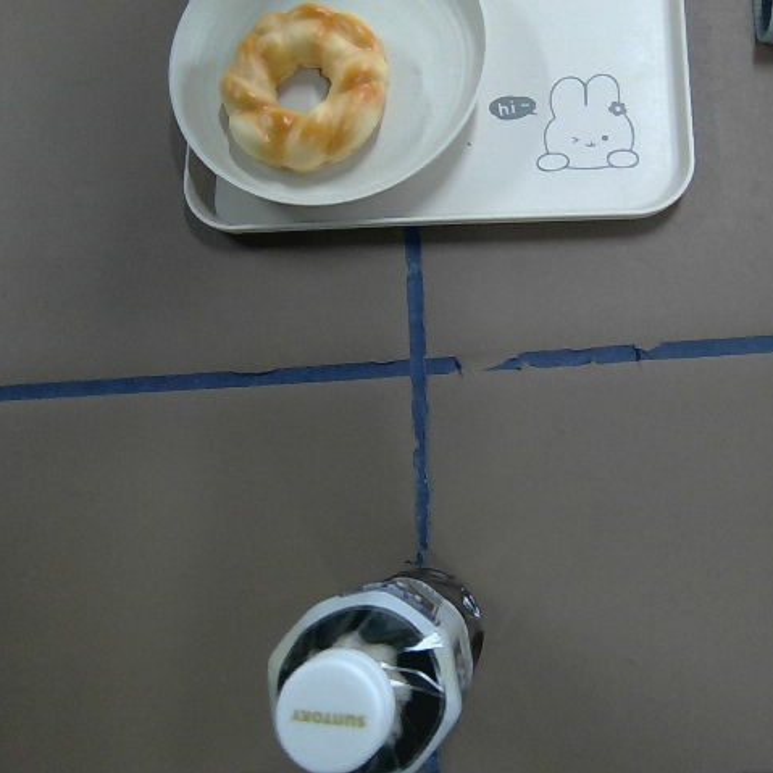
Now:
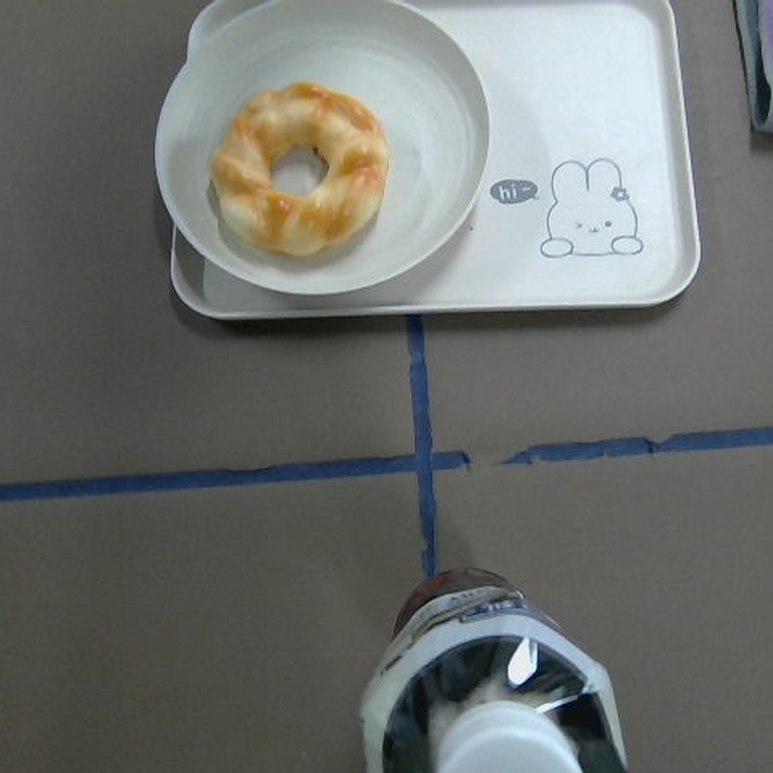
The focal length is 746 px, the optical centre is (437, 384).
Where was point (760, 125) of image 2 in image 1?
[763, 36]
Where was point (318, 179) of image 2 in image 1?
[322, 98]
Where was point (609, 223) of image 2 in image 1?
[606, 137]
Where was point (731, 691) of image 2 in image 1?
[708, 588]
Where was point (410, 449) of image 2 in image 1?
[405, 355]
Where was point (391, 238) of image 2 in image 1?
[391, 153]
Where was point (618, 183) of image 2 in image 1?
[617, 97]
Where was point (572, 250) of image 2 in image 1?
[568, 164]
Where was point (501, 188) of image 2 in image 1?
[499, 104]
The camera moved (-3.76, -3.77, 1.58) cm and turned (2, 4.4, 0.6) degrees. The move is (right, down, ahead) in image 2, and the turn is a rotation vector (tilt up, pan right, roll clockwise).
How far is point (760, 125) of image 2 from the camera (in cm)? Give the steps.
In image 1: (763, 36)
Lens distortion: small
Without the rotation = (763, 36) rotated by (-2, -4.4, -0.6) degrees = (689, 74)
Disparity in x = 689 - 760 = -71 px
Pixels from centre = 689 - 437 = 252 px
Depth = (focal length * move right - pixels from centre * move ahead) / disparity = (746 * (-3.76) - 252 * 1.58) / (-71) = (-2804.96 - 398.16) / (-71) = -3203.12 / (-71) = 45.1 cm
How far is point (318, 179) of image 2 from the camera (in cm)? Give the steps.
In image 1: (322, 98)
Lens distortion: small
Without the rotation = (322, 98) rotated by (-2, -4.4, -0.6) degrees = (262, 125)
Disparity in x = 262 - 318 = -56 px
Pixels from centre = 262 - 437 = -175 px
Depth = (focal length * move right - pixels from centre * move ahead) / disparity = (746 * (-3.76) - (-175) * 1.58) / (-56) = (-2804.96 - (-276.5)) / (-56) = -2528.46 / (-56) = 45.2 cm
